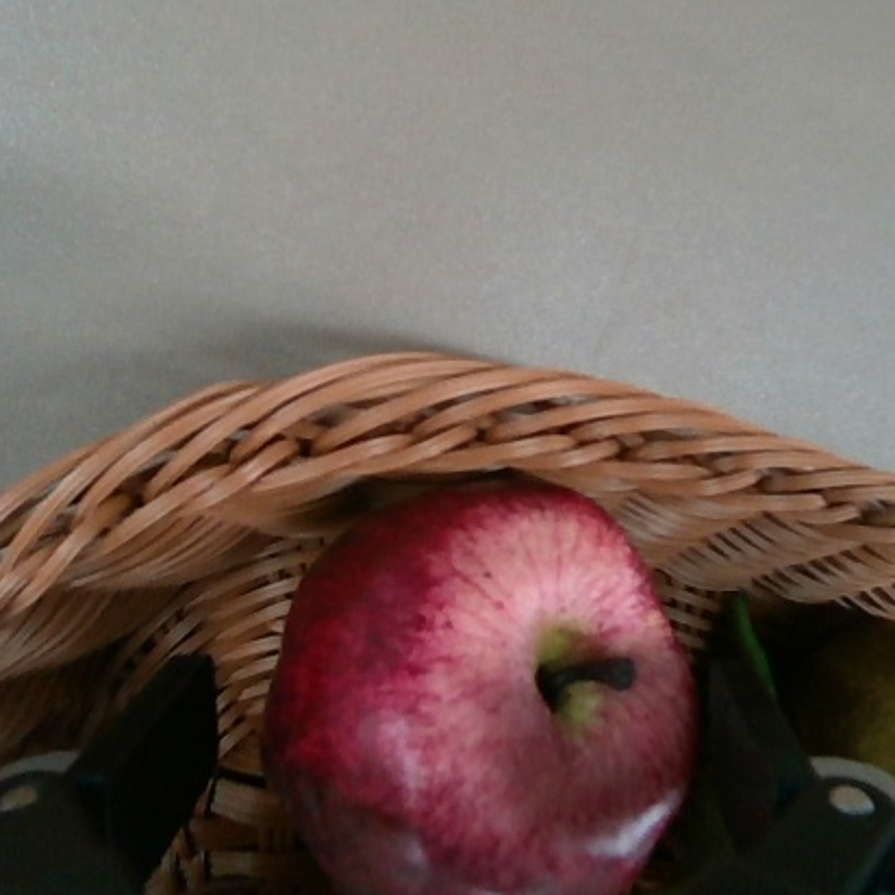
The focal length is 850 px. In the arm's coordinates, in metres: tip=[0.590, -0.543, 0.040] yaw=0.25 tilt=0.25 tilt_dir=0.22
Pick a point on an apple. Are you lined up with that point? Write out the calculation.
Apple: pixel (476, 720)
Where the gripper would land: (462, 707)
Offset right in the picture: about -0.005 m
Offset up in the picture: about 0.018 m
Picture right, in the arm's axes = (cos(yaw), sin(yaw)) = (cos(0.25), sin(0.25)) = (0.969, 0.247)
Picture up, in the arm's axes = (-sin(yaw), cos(yaw)) = (-0.247, 0.969)
Move = offset right * picture right + offset up * picture up = -0.005 * (0.969, 0.247) + 0.018 * (-0.247, 0.969) = (-0.009, 0.016) m
Goal = tip + move = (0.590, -0.543) + (-0.009, 0.016) = (0.581, -0.527) m
Distance to move = sqrt((-0.009)^2 + 0.016^2) = 0.018 m
Lined up (within 0.02 m)? 0.018 < 0.02, so yes
